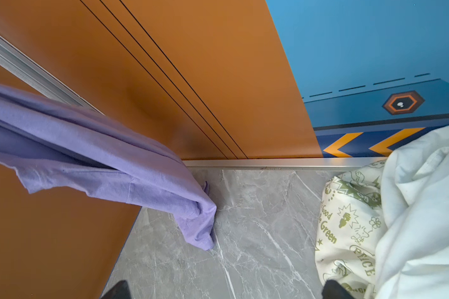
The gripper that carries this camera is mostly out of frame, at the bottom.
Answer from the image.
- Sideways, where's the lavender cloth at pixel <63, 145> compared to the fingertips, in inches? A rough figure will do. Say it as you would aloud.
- nine inches left
